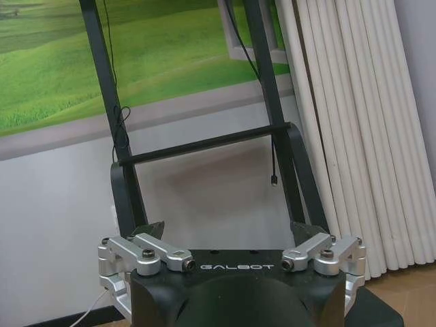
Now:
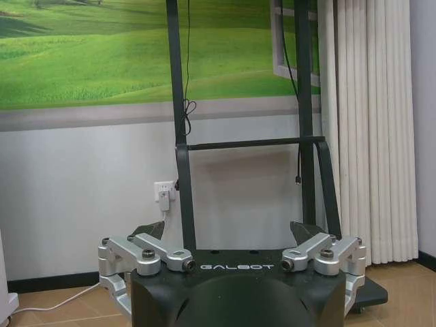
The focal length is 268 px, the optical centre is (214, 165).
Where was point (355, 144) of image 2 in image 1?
[340, 124]
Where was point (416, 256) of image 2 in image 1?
out of view
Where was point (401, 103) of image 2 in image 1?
[391, 64]
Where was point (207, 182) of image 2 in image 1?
[172, 198]
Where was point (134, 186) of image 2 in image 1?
[89, 214]
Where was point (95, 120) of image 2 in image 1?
[34, 147]
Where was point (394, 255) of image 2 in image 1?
[415, 256]
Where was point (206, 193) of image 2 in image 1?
[172, 210]
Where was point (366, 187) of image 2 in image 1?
[364, 176]
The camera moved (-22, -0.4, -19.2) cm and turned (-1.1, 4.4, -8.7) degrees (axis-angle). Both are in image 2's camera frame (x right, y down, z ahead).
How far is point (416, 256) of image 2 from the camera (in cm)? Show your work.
In image 1: out of view, so can't triangulate
Depth by eye ≈ 116.1 cm
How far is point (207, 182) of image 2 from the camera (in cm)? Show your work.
In image 1: (172, 198)
Lens distortion: small
With the camera's turn undone = (172, 198) rotated by (1.1, -4.4, 8.7) degrees = (147, 185)
Shift in x = 147 - 207 = -60 px
Pixels from centre = 147 - 214 = -67 px
Depth = (focal length × move right - pixels from centre × move ahead) / shift = (268 × (-22) - (-67) × (-19.2)) / (-60) = (-5896 - 1286.4) / (-60) = -7182.4 / (-60) = 119.7 cm
